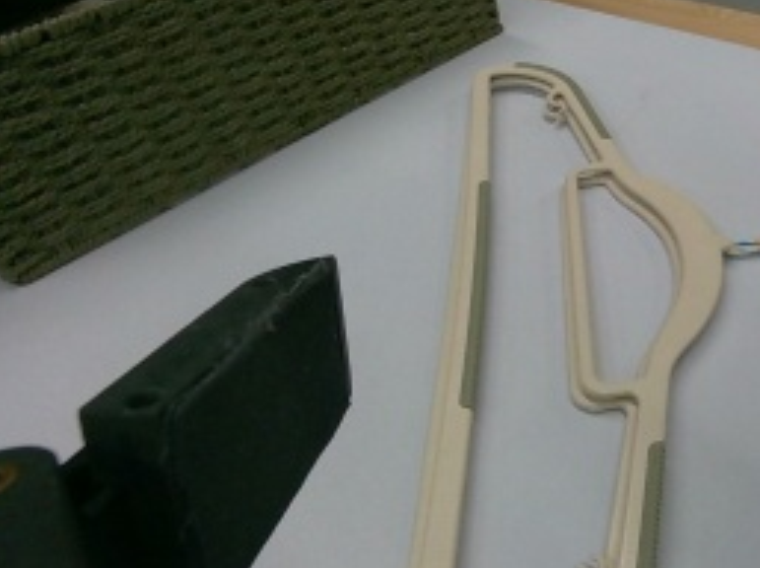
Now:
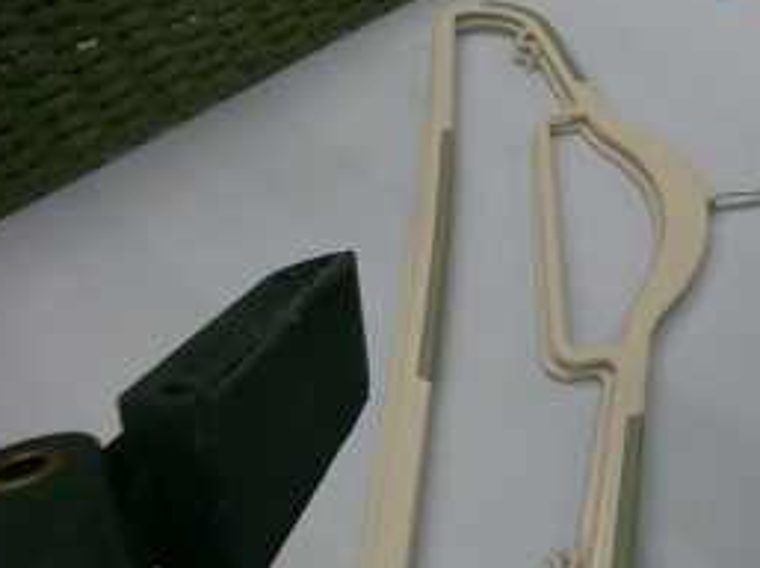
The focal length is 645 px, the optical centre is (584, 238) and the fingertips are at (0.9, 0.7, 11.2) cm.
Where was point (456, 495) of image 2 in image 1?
[495, 513]
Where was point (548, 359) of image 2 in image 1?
[577, 392]
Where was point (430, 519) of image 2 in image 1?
[471, 534]
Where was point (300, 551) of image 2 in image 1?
[351, 564]
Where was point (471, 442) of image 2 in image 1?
[508, 465]
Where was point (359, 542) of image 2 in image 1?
[407, 555]
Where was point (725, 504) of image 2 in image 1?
[739, 524]
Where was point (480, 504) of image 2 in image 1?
[516, 521]
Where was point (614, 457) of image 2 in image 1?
[638, 480]
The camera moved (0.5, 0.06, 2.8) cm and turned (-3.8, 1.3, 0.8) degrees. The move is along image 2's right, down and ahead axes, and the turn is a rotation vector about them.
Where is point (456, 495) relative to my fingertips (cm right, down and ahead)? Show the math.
Match in image 1: (495, 513)
Lens distortion: small
With the camera's turn undone = (495, 513) rotated by (3.8, -1.3, -0.8) degrees = (486, 466)
Parallax in x = 486 - 456 = 30 px
Pixels from centre = 486 - 584 = -98 px
Depth = (focal length · move right - pixels from centre · move ahead) / parallax = (645 · 0.5 - (-98) · 2.8) / 30 = (322.5 - (-274.4)) / 30 = 596.9 / 30 = 19.9 cm
Right of the camera = (x - centre x) · depth / focal length = (456 - 584) · 19.9 / 645 = -3.9 cm
Down from the camera = (y - centre y) · depth / focal length = (495 - 238) · 19.9 / 645 = 7.9 cm
From the fingertips = (right, down, depth) - fingertips = (-3.9, 7.9, 19.9) - (0.9, 0.7, 11.2) = (-4.8, 7.2, 8.7) cm
Is that point where the fingertips would close? no
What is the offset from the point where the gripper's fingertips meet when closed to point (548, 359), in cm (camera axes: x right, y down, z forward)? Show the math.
Match in image 1: (577, 392)
Lens distortion: small
With the camera's turn undone = (577, 392) rotated by (3.8, -1.3, -0.8) degrees = (564, 348)
Parallax in x = 564 - 548 = 16 px
Pixels from centre = 564 - 584 = -20 px
Depth = (focal length · move right - pixels from centre · move ahead) / parallax = (645 · 0.5 - (-20) · 2.8) / 16 = (322.5 - (-56)) / 16 = 378.5 / 16 = 23.7 cm
Right of the camera = (x - centre x) · depth / focal length = (548 - 584) · 23.7 / 645 = -1.3 cm
Down from the camera = (y - centre y) · depth / focal length = (359 - 238) · 23.7 / 645 = 4.4 cm
From the fingertips = (right, down, depth) - fingertips = (-1.3, 4.4, 23.7) - (0.9, 0.7, 11.2) = (-2.2, 3.7, 12.5) cm
Is that point where the fingertips would close? no
